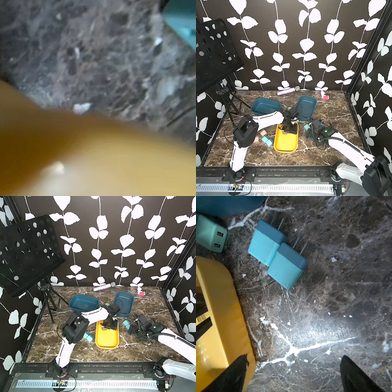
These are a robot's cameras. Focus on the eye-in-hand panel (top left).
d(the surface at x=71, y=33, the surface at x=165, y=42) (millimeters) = 41
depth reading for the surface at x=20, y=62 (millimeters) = 77
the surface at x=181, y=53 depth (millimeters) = 117
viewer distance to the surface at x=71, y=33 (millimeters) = 85
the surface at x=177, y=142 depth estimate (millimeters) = 134
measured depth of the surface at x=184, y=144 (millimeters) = 141
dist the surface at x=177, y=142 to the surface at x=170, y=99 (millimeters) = 23
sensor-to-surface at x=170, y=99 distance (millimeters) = 124
